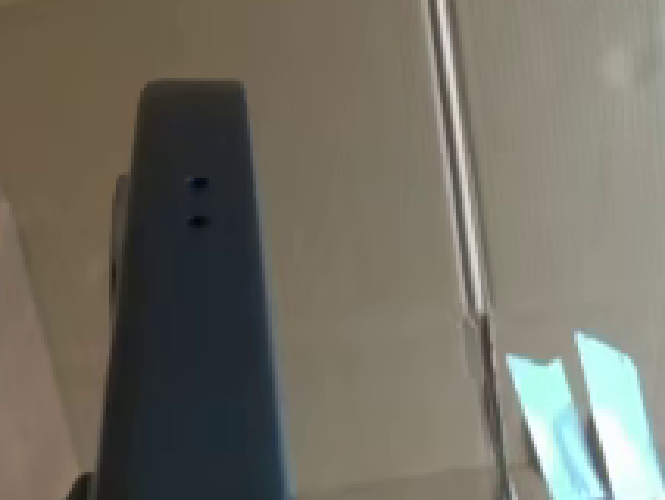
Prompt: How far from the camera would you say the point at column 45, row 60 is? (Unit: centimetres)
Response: The point at column 45, row 60 sits about 91.9 centimeters away.

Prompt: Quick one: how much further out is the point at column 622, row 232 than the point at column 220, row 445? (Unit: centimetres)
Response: 91.0 centimeters.

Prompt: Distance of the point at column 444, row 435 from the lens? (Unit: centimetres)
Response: 106.9 centimeters, roughly.

